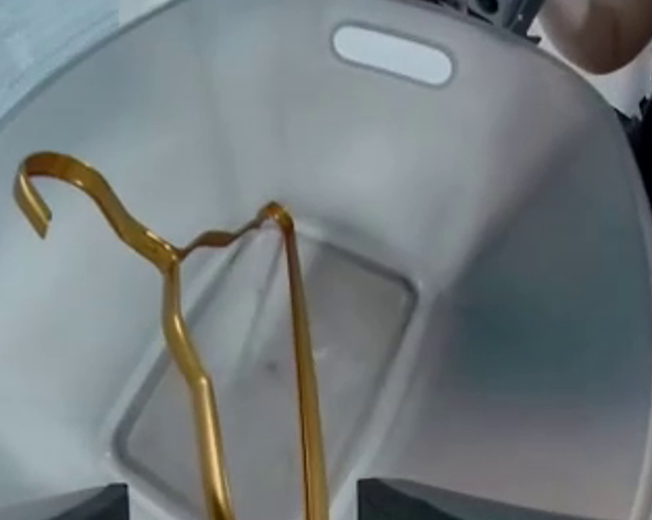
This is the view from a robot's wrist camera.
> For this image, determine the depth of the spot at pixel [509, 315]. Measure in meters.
0.355 m
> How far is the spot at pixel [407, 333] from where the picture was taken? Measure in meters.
0.334 m
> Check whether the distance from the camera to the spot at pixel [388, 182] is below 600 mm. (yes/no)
yes
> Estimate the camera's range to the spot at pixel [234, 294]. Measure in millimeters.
338 mm
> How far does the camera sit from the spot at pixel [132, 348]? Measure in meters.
0.280 m
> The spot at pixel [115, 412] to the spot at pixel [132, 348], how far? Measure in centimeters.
7.2 cm
